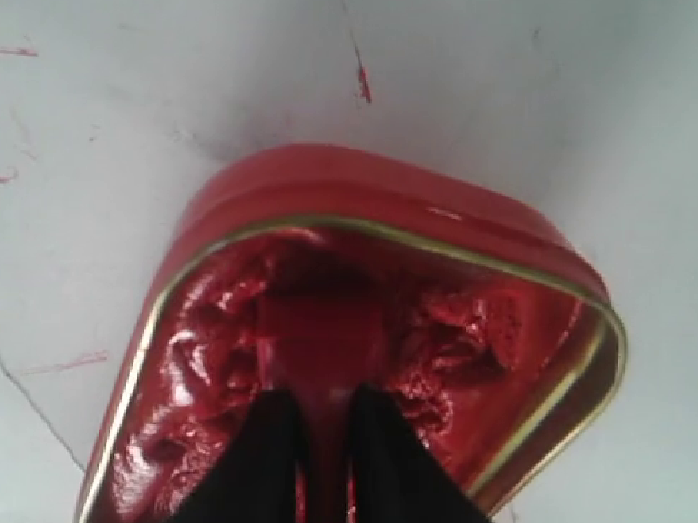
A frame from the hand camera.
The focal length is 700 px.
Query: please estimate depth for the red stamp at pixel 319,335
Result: 11.2 cm
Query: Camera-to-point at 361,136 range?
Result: 15.8 cm
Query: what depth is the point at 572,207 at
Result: 17.1 cm
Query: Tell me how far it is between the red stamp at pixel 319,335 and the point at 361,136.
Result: 6.1 cm
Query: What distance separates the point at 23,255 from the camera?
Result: 15.8 cm
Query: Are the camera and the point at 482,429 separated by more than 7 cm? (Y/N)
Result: Y
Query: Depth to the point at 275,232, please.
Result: 12.3 cm
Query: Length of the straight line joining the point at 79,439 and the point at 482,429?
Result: 10.1 cm
